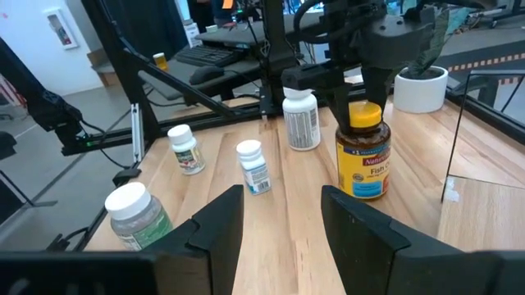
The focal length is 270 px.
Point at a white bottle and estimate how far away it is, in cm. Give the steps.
Position in the image: (184, 147)
Edges: (176, 126), (196, 173)
Size in the image = √((196 − 176)² + (173 − 126)²) = 51 px
Actual size ≈ 10.1 cm
Depth = focal length × actual size ÷ size in the image = 270 × 10.1 ÷ 51 = 53.5 cm
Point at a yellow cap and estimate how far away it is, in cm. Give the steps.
Position in the image: (365, 111)
Edges: (349, 114), (381, 114)
Size in the image = 381 − 349 = 32 px
Actual size ≈ 3.8 cm
Depth = focal length × actual size ÷ size in the image = 270 × 3.8 ÷ 32 = 32.1 cm
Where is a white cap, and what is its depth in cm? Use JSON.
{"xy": [128, 200], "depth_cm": 31.4}
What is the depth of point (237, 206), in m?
0.086
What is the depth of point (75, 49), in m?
4.657
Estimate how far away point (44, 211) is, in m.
2.037
